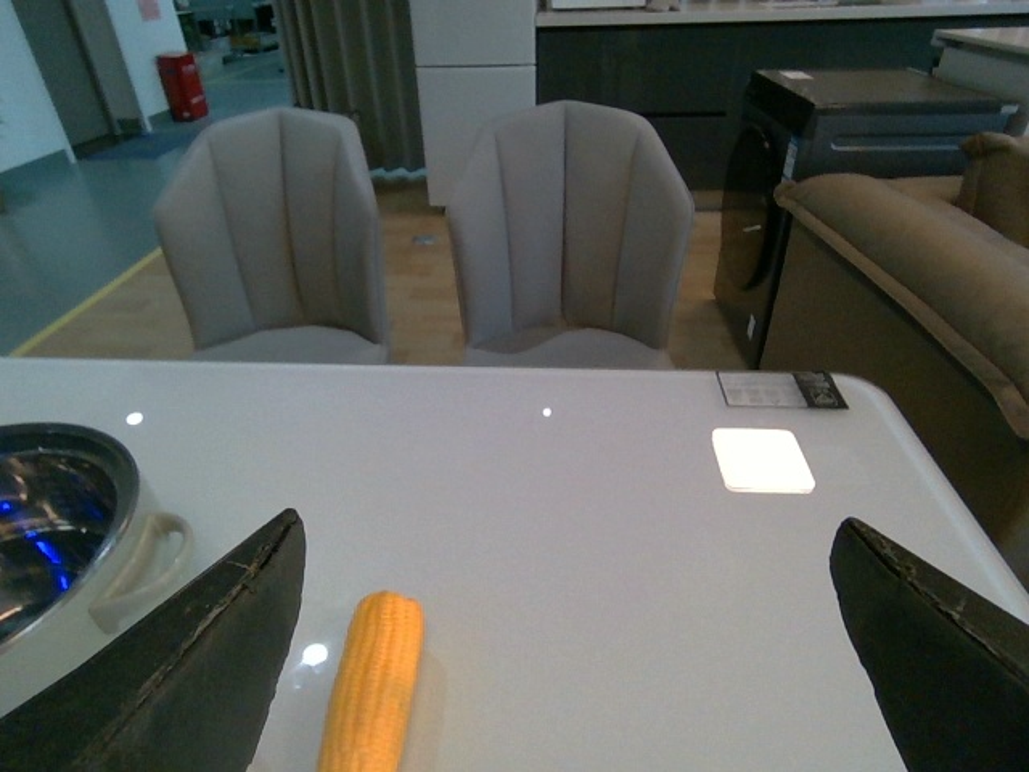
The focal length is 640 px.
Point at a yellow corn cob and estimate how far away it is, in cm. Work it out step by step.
Position in the image: (370, 703)
Edges: (336, 678), (412, 692)
Apparent size = √((412 - 336)² + (692 - 678)²) = 77 px
Real size ≈ 4.8 cm
Depth = focal length · real size / apparent size = 640 · 4.8 / 77 = 39.9 cm
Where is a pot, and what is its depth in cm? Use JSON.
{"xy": [69, 610], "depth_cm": 34.2}
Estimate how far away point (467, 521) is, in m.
0.591
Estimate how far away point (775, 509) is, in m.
0.604
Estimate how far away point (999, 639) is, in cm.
7.3
